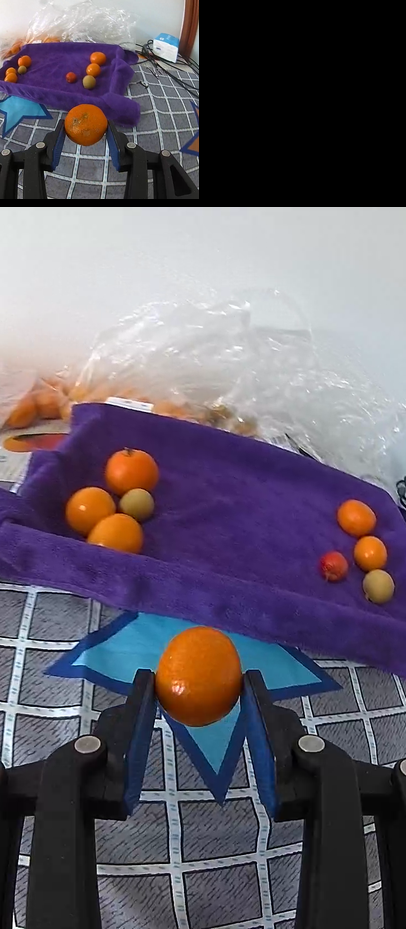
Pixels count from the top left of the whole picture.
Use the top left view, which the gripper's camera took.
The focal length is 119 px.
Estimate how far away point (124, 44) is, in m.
0.365
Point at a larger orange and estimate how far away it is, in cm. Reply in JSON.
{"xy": [86, 125], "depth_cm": 10.0}
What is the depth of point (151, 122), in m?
0.170
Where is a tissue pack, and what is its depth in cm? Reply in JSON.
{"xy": [166, 49], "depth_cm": 29.3}
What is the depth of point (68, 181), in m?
0.127
